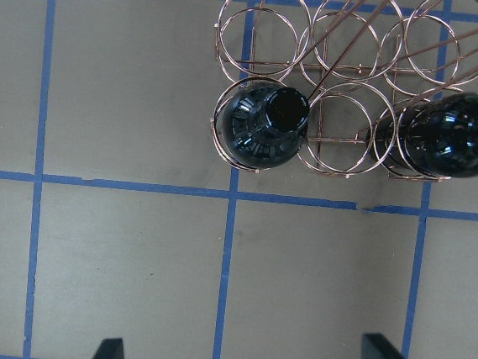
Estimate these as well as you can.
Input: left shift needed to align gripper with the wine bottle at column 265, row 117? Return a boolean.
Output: false
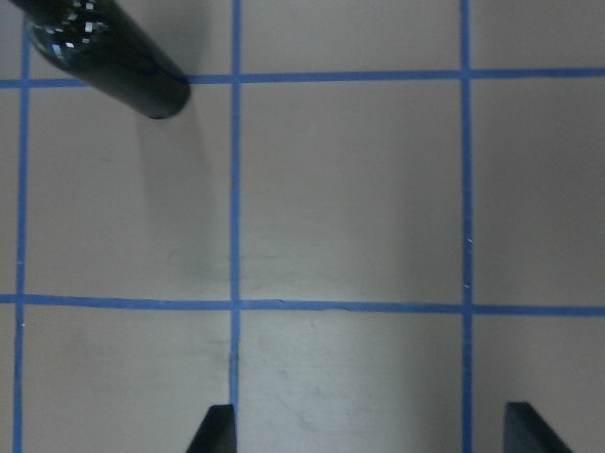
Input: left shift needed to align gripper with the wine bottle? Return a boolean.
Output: true
